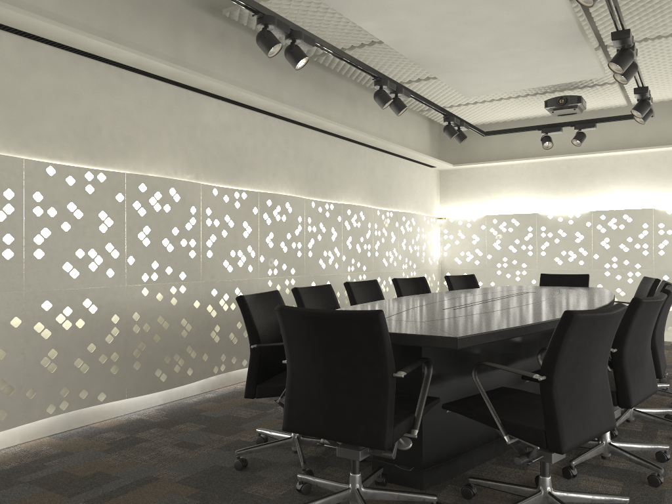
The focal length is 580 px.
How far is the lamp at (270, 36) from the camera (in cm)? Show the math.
Edges: (270, 15), (270, 58)
Real size: about 20.5 cm
Apparent size = 58 - 15 = 43 px
Depth = focal length * real size / apparent size = 580 * 20.5 / 43 = 276.5 cm
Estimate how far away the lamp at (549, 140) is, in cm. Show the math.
Edges: (550, 127), (550, 149)
Real size: about 19.1 cm
Apparent size = 149 - 127 = 22 px
Depth = focal length * real size / apparent size = 580 * 19.1 / 22 = 503.5 cm
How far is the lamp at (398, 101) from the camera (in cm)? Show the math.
Edges: (397, 86), (397, 116)
Real size: about 20.3 cm
Apparent size = 116 - 86 = 30 px
Depth = focal length * real size / apparent size = 580 * 20.3 / 30 = 392.5 cm
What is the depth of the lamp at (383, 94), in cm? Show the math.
Edges: (384, 78), (384, 109)
Real size: about 20.5 cm
Apparent size = 109 - 78 = 31 px
Depth = focal length * real size / apparent size = 580 * 20.5 / 31 = 383.5 cm
